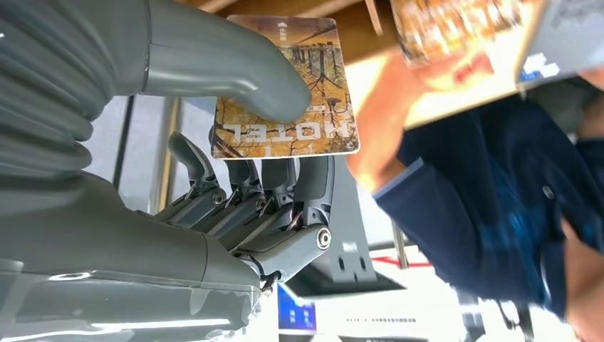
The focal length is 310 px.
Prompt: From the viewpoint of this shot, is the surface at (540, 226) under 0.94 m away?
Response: Yes

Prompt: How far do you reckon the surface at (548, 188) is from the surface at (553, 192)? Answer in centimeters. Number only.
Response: 0.8

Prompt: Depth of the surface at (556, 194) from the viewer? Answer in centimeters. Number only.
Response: 46.2

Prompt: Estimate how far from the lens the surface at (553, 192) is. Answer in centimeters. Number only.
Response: 46.5

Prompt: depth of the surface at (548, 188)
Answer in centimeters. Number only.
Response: 46.7

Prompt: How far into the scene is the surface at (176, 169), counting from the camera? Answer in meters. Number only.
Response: 0.835

